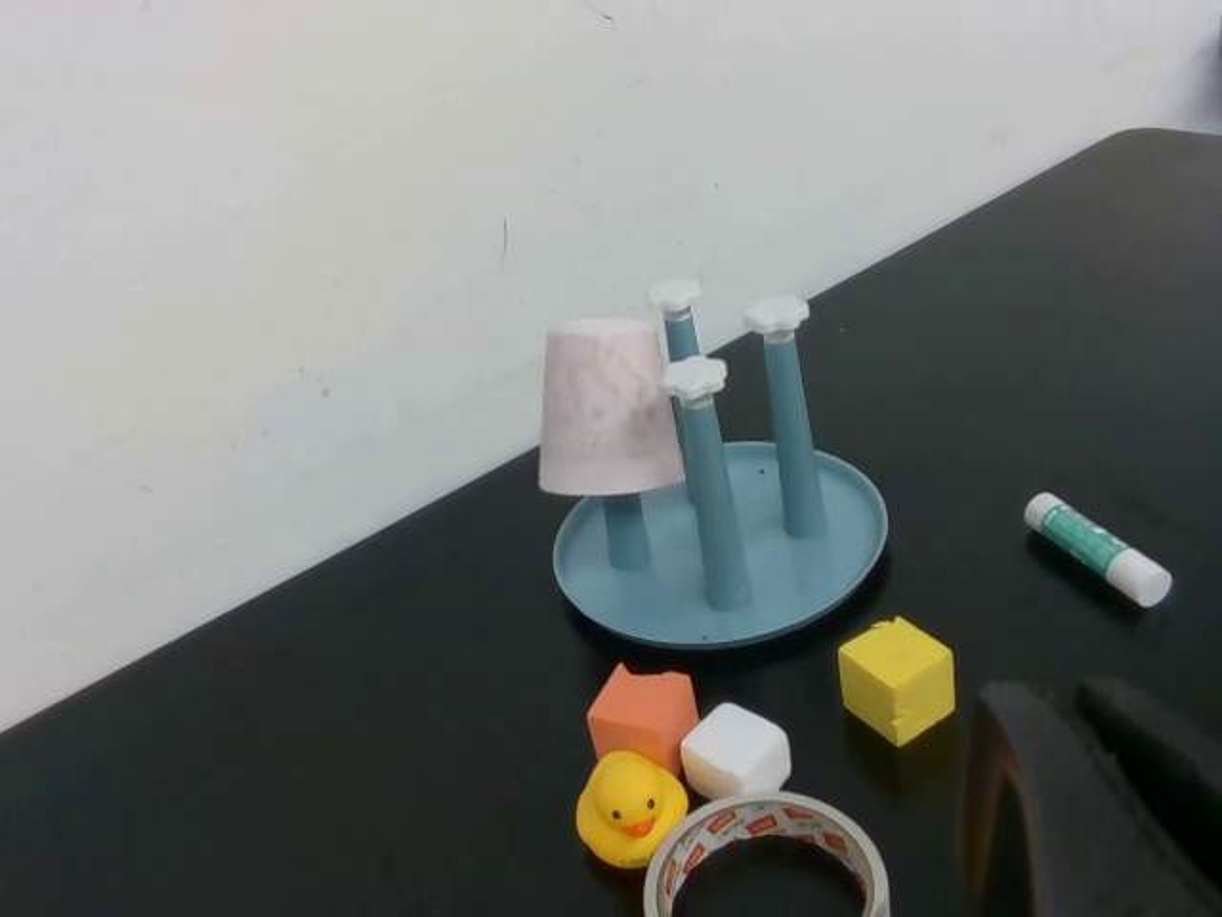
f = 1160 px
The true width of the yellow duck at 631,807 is 3.9 centimetres.
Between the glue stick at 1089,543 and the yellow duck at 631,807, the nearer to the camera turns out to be the yellow duck.
